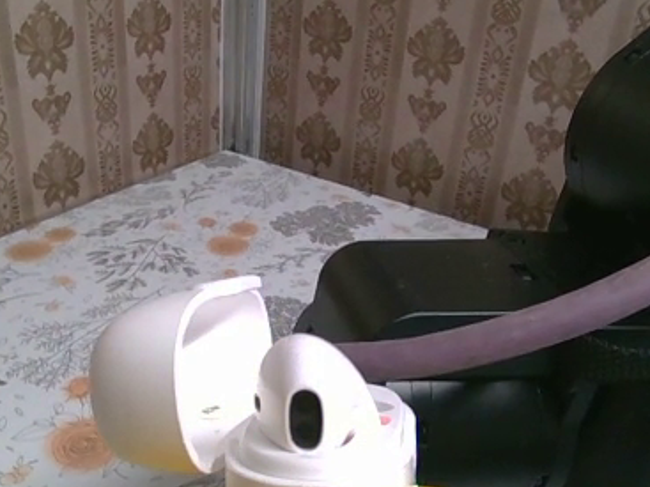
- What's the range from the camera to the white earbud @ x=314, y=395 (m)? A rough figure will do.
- 0.07 metres
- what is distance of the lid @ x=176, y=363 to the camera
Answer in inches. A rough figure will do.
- 3 inches
